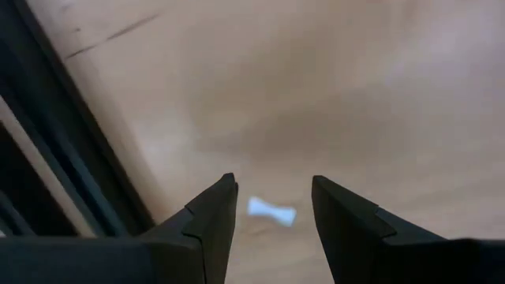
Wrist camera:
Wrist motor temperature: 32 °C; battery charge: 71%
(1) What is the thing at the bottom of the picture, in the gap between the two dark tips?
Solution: It is a tiny white object, wider at its ends and a bit like a bone in shape.
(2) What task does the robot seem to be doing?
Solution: It seems to be lining up its gripper to pick up a small item from the surface.
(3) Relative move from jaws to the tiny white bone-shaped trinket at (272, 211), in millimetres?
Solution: 1 to the left, then 23 down, then 17 forward
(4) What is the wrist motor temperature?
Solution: The wrist motor temperature is 32 °C.
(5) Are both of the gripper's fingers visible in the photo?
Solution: Yes, both are visible.
